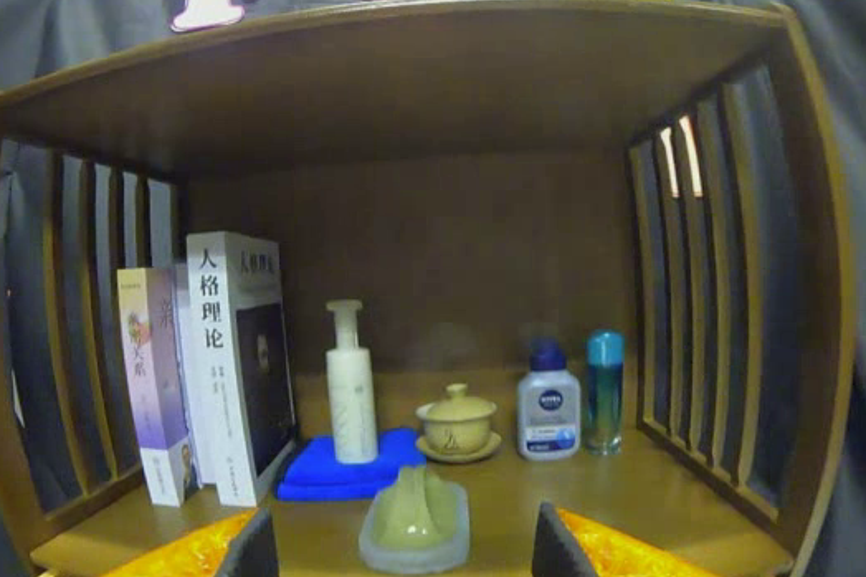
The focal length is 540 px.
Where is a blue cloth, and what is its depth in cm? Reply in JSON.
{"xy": [323, 478], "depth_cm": 44.5}
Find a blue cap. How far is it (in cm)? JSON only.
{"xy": [602, 351], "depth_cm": 49.7}
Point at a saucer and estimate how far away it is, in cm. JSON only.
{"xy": [491, 445], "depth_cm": 52.3}
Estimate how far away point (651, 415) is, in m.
0.561
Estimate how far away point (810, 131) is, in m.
0.234
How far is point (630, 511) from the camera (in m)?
0.373
